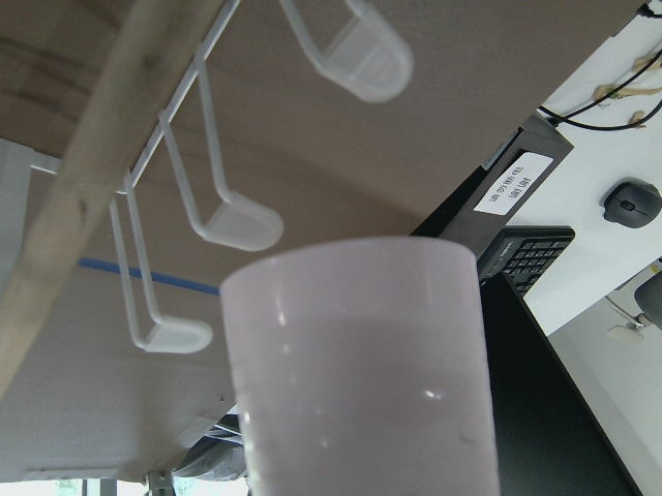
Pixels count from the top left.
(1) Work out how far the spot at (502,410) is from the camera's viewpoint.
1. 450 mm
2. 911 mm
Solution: 1. 450 mm
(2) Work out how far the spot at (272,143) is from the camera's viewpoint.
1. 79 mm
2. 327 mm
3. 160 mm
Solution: 2. 327 mm
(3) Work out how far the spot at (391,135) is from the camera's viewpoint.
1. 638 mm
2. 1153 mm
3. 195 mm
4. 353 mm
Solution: 4. 353 mm
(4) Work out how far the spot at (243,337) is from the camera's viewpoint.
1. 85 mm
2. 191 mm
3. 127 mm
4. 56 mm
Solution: 3. 127 mm
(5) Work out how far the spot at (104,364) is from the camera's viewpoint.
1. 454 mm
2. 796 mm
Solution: 1. 454 mm
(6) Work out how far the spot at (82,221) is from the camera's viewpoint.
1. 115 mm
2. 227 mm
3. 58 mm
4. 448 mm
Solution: 1. 115 mm
